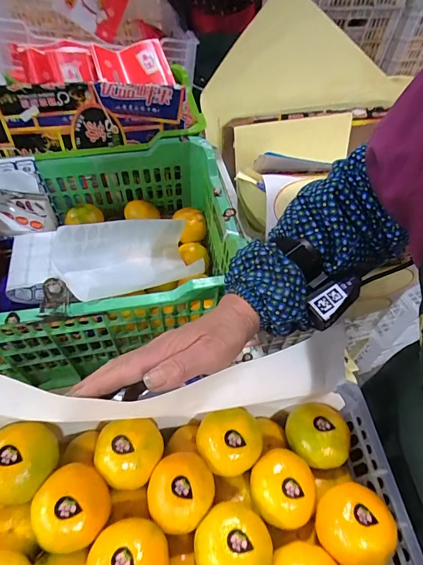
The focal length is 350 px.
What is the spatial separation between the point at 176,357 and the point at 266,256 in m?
0.126

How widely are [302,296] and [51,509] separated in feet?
0.975

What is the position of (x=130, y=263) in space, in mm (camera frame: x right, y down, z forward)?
(-128, -30, 546)

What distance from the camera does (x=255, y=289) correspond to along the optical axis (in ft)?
1.075

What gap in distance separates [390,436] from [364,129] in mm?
610

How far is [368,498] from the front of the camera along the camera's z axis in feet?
1.076

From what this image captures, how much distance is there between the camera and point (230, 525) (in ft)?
1.032

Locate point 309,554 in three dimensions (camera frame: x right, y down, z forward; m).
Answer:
(0.089, 0.246, 0.313)

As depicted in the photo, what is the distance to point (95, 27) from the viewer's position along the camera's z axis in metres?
1.081

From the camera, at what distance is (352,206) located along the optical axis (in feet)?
1.133

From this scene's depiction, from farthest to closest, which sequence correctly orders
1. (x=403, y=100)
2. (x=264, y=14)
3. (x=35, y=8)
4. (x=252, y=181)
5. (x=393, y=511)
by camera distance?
(x=35, y=8)
(x=264, y=14)
(x=252, y=181)
(x=393, y=511)
(x=403, y=100)

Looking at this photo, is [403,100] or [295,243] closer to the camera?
[403,100]

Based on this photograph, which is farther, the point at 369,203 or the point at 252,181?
the point at 252,181

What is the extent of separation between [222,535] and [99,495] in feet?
0.389

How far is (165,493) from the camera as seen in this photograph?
0.326 m

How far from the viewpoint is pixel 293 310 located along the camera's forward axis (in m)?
0.323

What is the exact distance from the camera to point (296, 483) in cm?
33.7

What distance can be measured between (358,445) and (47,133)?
0.655 meters

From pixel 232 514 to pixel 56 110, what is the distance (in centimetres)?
61.7

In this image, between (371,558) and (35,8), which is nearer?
(371,558)

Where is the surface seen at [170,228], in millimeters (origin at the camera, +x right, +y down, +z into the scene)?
(-71, -92, 591)

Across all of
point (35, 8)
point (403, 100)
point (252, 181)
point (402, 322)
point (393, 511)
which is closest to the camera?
point (403, 100)

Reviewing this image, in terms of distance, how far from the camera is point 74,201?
0.659 meters
